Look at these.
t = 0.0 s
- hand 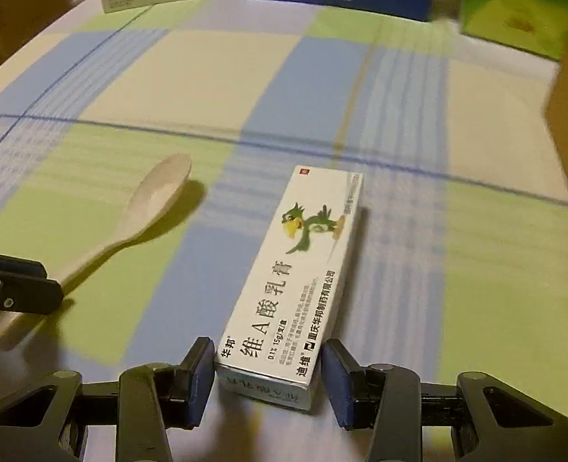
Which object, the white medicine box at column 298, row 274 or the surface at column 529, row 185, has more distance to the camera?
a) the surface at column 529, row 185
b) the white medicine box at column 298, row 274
a

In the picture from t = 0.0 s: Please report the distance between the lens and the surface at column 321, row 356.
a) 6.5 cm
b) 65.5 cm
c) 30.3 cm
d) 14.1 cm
d

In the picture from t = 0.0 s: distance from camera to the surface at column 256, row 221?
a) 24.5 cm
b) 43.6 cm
a

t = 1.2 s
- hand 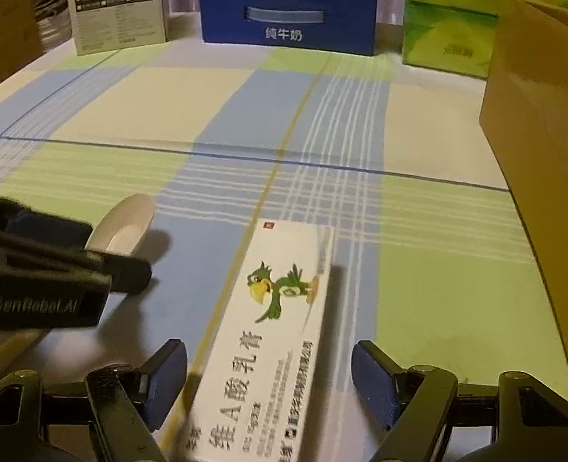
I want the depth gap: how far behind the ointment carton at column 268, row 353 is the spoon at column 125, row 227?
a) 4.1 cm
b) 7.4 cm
b

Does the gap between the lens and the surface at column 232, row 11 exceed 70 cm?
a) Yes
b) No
b

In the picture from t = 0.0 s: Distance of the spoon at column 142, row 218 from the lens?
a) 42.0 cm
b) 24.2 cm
b

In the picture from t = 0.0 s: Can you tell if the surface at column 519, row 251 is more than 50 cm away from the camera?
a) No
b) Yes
a

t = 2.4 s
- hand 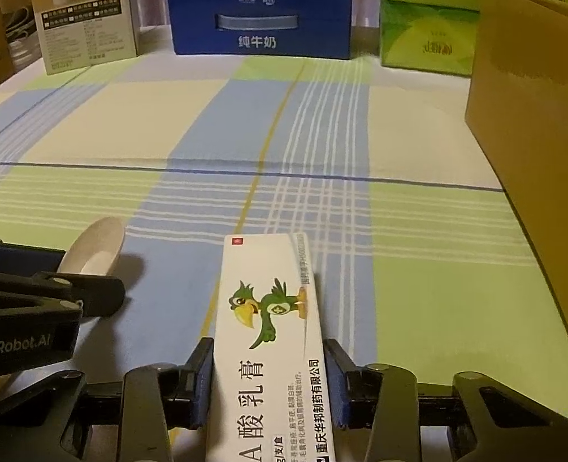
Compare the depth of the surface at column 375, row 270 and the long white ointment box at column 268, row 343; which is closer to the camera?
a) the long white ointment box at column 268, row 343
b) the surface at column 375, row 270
a

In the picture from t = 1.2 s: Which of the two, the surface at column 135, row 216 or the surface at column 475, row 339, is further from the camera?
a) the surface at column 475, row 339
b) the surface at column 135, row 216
b

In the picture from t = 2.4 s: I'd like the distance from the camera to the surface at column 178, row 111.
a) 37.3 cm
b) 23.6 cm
a

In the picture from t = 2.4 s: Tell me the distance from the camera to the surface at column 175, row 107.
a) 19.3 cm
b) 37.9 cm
b

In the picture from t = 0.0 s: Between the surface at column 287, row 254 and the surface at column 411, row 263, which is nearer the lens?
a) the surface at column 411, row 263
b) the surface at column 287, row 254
b

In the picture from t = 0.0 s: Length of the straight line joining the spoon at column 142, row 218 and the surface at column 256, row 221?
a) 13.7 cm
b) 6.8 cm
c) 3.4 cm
b

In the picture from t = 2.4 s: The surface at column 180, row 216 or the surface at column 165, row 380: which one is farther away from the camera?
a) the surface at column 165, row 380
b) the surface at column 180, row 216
b

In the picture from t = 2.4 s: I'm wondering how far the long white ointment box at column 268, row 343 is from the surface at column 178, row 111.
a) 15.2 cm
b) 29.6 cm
b

